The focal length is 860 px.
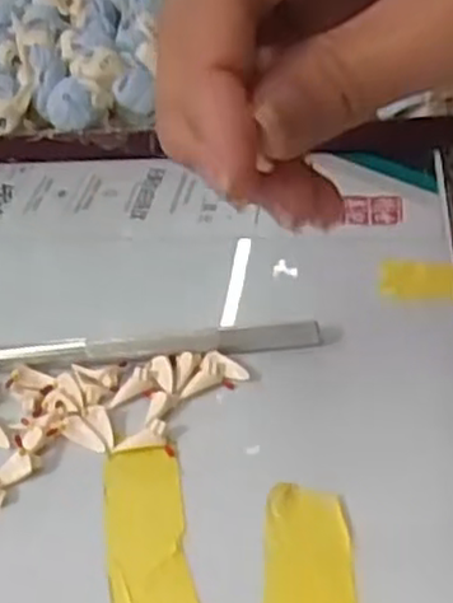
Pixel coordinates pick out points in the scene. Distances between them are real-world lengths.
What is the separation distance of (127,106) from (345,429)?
20.1 centimetres

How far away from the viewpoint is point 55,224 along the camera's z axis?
13.30 inches

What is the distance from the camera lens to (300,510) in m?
0.21

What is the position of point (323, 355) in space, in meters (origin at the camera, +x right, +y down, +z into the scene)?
(0.029, 0.016, 0.260)

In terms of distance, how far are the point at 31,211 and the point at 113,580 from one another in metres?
0.19

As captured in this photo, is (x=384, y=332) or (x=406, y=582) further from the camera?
(x=384, y=332)

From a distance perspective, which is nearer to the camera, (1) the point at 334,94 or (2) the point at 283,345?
(1) the point at 334,94

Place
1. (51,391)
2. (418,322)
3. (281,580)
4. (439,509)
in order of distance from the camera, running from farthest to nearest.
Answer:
(418,322) > (51,391) > (439,509) > (281,580)

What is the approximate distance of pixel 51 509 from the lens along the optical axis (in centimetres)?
21.2

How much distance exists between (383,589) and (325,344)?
0.09 metres

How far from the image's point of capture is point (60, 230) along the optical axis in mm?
335

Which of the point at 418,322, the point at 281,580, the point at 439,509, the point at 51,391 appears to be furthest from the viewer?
the point at 418,322

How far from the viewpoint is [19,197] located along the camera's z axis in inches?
14.06

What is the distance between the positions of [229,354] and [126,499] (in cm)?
6.1

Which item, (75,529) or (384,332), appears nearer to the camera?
(75,529)

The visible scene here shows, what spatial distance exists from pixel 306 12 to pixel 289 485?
0.370ft

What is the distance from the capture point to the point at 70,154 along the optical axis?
381 millimetres

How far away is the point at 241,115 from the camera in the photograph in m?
0.18

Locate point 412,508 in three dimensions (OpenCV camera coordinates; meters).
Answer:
(0.045, 0.051, 0.211)

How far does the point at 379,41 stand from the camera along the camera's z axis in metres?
0.19

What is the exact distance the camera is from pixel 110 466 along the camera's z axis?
223mm

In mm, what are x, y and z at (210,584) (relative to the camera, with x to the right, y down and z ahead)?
(-3, 64, 190)
